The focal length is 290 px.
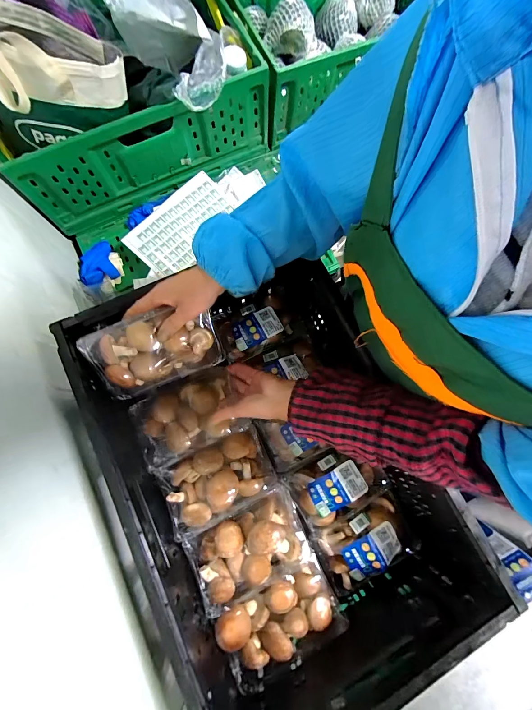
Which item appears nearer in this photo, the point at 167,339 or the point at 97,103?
the point at 167,339

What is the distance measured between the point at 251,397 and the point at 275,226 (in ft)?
0.782

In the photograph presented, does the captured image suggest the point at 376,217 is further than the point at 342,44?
No

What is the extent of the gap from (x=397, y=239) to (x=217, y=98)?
2.172 ft

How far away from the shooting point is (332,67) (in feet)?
2.394

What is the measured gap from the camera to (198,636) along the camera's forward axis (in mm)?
377

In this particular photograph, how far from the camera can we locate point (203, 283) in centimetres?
37.9

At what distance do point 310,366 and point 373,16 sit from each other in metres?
1.225

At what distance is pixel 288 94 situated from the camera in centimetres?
74.1

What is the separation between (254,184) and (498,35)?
2.563 feet

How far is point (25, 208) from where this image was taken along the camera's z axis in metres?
0.649

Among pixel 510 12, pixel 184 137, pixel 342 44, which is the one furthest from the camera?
pixel 342 44

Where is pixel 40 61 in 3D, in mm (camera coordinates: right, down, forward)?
(-386, -503, 494)

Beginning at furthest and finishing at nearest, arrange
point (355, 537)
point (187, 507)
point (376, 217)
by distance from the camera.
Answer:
point (355, 537), point (187, 507), point (376, 217)

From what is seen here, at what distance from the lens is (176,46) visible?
0.827 meters

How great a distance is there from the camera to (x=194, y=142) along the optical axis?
28.44 inches

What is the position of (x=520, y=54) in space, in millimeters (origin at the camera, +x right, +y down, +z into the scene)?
(100, -118, 113)

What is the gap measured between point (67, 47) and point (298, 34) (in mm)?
611

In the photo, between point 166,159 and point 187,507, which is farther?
point 166,159

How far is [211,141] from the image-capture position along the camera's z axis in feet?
2.412

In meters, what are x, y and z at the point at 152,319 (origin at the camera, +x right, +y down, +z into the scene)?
(-0.157, -0.049, 0.398)

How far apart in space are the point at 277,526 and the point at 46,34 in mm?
1015

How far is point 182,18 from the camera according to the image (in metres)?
0.722
